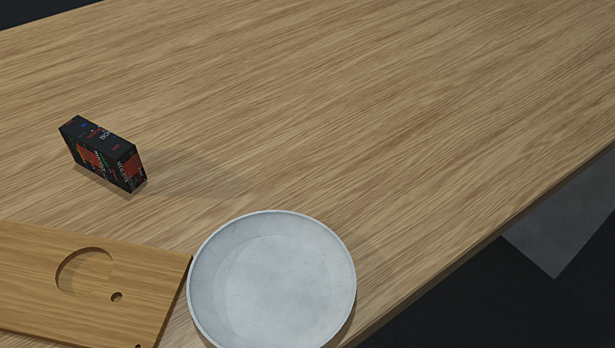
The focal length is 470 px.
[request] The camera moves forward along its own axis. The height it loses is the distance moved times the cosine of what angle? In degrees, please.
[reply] approximately 41 deg
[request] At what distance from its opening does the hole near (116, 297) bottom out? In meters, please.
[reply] approximately 0.006 metres
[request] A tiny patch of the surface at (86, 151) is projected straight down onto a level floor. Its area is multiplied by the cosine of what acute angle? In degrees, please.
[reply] approximately 90 deg
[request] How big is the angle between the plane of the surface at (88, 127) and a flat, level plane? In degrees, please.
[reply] approximately 0 deg
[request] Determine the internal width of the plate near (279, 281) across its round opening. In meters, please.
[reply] approximately 0.135 metres
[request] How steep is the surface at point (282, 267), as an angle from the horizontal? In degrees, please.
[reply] approximately 0 deg
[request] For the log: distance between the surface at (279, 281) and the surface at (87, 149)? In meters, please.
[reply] approximately 0.223 metres
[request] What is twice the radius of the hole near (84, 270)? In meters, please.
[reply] approximately 0.047 metres
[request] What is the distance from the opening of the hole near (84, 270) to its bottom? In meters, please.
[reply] approximately 0.007 metres
